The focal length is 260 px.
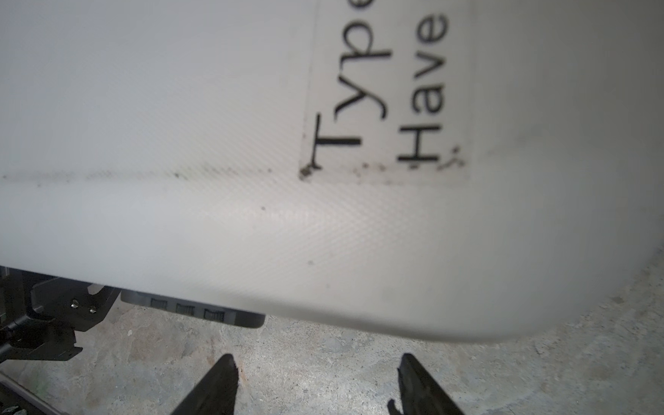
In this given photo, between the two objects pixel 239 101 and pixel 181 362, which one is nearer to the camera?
pixel 239 101

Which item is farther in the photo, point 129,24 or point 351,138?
point 129,24

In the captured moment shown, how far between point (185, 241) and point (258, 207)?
0.026 metres

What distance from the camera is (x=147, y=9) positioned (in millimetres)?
81

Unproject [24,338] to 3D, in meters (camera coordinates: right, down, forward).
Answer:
(-0.254, 0.099, 0.182)

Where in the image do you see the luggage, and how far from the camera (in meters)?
[197, 115], 0.069 meters

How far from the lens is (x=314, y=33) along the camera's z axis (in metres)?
0.062

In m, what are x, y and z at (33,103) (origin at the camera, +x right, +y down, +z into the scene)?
(-0.117, -0.039, 0.092)

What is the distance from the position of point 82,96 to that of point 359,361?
0.853ft

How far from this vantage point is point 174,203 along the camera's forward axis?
0.067 meters

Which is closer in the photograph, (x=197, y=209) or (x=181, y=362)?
(x=197, y=209)

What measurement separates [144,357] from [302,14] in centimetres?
40.4

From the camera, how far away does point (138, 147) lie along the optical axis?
0.241 feet

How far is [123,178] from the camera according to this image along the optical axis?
0.074 meters

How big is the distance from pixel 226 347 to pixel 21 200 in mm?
242

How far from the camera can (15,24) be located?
0.102 m

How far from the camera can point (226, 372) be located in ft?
0.254

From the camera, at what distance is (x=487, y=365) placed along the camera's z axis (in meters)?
0.216

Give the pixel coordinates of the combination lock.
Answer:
[193, 305]
